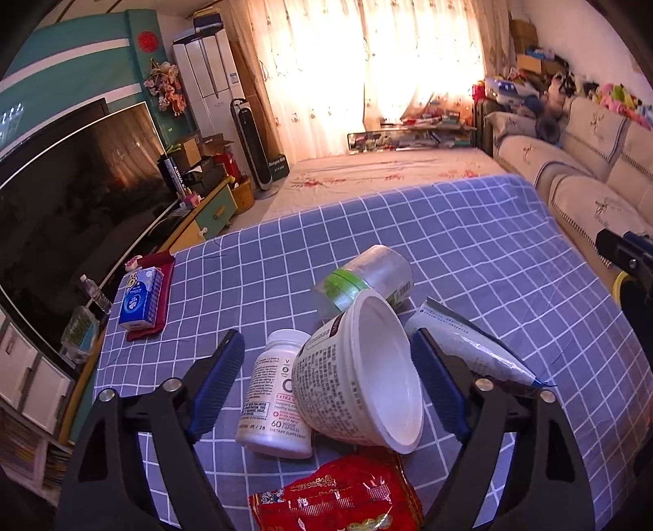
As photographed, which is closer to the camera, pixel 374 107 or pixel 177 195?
pixel 177 195

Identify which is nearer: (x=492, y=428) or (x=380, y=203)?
(x=492, y=428)

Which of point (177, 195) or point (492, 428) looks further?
point (177, 195)

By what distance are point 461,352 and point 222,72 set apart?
2.54m

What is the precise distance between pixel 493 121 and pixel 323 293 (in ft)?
7.38

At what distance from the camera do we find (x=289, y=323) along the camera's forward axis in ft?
0.72

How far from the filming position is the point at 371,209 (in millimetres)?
292

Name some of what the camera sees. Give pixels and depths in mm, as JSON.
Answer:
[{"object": "tipped white cup", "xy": [359, 368], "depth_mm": 92}]

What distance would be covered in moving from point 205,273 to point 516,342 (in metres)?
0.33

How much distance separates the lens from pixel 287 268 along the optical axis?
0.27 meters

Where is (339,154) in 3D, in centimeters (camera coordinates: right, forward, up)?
(14.9, 226.2, 111.6)

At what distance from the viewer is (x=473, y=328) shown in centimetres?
15.7

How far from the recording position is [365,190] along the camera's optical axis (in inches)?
60.16

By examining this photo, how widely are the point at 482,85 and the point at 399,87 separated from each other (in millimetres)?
857

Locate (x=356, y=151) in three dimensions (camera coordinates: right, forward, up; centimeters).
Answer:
(30.6, 220.9, 112.7)

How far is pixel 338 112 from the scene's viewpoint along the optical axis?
7.193 feet

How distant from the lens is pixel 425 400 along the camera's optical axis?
14.3 cm

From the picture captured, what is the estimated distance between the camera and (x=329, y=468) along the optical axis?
0.12 metres
